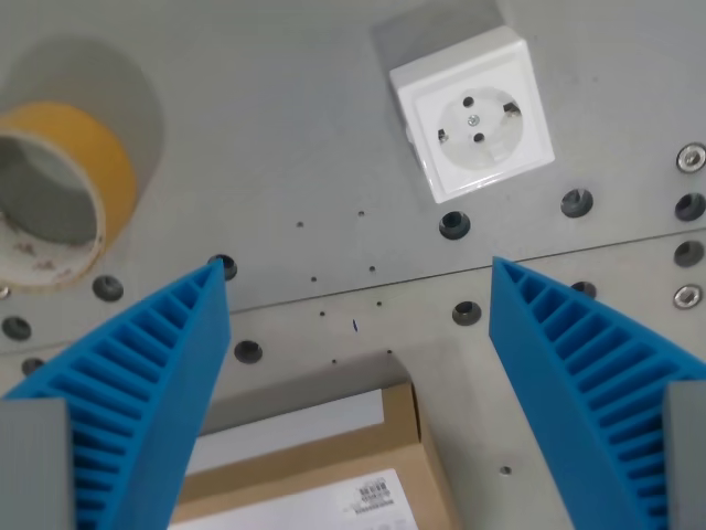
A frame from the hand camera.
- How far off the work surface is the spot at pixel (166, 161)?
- 0.0 inches.
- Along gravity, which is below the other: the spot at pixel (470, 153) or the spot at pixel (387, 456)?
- The spot at pixel (470, 153).
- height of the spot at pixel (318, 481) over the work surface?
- 2.5 inches.
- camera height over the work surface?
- 14.2 inches.
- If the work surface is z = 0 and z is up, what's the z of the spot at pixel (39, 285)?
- 2.0 inches.
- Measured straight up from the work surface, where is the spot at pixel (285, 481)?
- 2.5 inches.
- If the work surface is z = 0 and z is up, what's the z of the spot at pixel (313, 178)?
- 0.0 inches.
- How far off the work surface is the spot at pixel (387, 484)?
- 2.5 inches.
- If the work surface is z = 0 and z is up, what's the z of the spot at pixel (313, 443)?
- 1.5 inches.
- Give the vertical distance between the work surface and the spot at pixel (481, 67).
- 1.9 inches.
